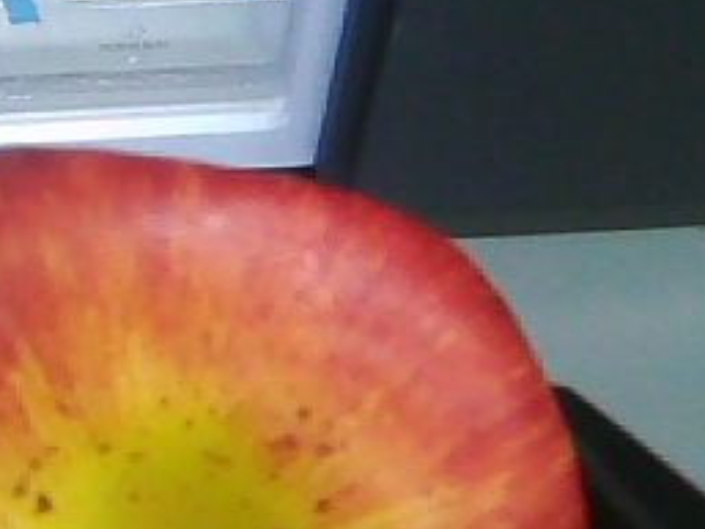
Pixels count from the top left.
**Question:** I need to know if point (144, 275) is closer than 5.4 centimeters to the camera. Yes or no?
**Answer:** no

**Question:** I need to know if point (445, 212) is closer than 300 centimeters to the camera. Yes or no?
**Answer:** yes

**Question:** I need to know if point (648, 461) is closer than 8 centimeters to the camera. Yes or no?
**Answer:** no

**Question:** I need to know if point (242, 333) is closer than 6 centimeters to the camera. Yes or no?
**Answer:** no

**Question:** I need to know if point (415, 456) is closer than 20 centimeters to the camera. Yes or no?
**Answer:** yes

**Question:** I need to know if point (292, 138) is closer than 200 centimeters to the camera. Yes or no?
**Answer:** yes

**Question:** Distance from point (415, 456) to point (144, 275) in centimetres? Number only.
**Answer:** 2.3

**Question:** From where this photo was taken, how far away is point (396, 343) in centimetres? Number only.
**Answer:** 10.1

